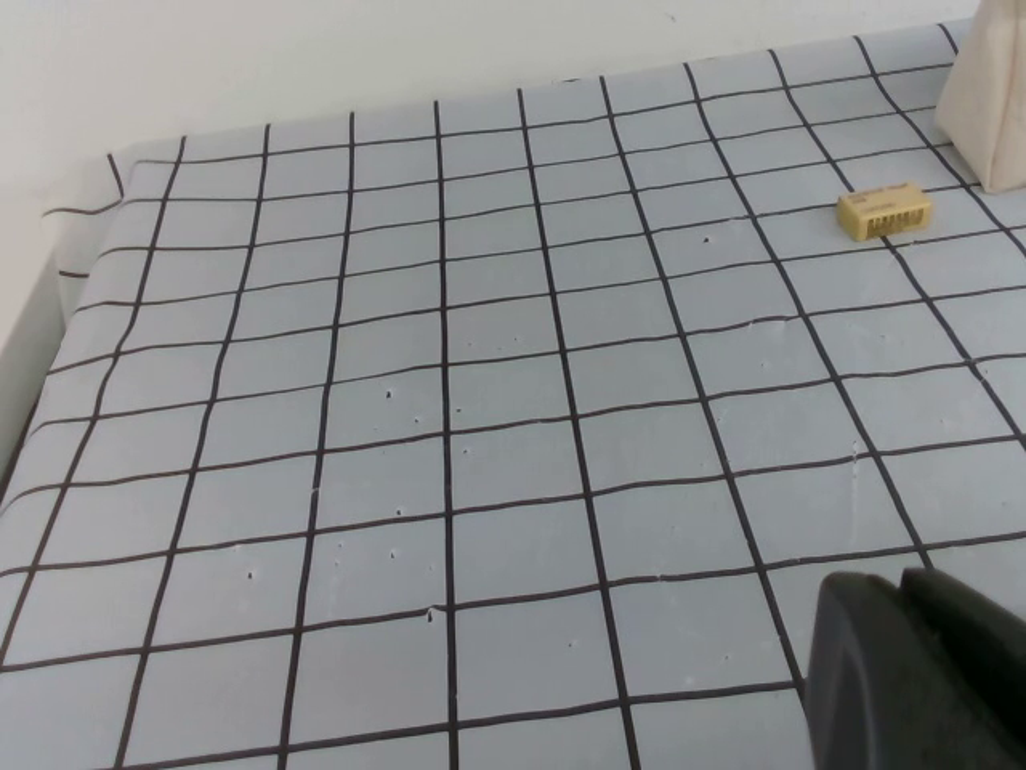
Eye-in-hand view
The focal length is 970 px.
[INFO] the eraser - width: 2.3 centimeters
[INFO] 3D distance between the case located at (989,97) and the eraser located at (885,212): 6.9 centimeters
[INFO] the case depth (from camera): 42.7 centimeters
